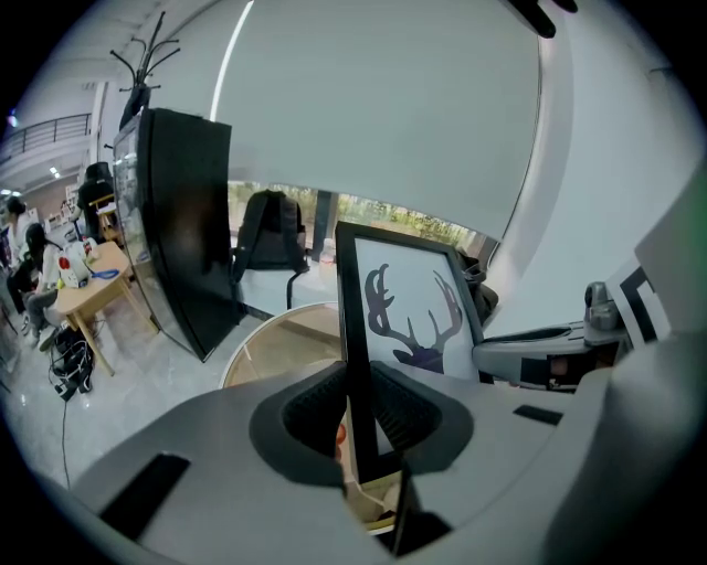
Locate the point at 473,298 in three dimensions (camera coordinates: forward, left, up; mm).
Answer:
(580, -466, -70)

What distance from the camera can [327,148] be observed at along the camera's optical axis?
0.608m

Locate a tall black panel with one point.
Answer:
[182,226]

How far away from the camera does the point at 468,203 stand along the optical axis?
610mm

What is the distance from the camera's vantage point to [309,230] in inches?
36.32

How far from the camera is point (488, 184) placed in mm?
551

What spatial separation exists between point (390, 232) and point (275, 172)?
83.5 cm

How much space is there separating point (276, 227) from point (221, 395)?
0.839 m

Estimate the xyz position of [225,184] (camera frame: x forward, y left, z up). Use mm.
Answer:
(552, 561, 416)

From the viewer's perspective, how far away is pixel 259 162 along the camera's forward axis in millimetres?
673

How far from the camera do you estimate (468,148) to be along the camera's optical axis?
0.502m

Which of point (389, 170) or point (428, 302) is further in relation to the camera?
point (389, 170)

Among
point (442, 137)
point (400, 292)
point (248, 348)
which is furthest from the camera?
point (442, 137)

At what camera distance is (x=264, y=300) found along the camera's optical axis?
85.0 centimetres

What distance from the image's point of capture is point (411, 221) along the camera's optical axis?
3.420 feet

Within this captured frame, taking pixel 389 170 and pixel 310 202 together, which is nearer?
pixel 389 170

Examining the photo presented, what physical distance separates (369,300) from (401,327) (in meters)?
0.035

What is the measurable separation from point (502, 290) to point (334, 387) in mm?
911
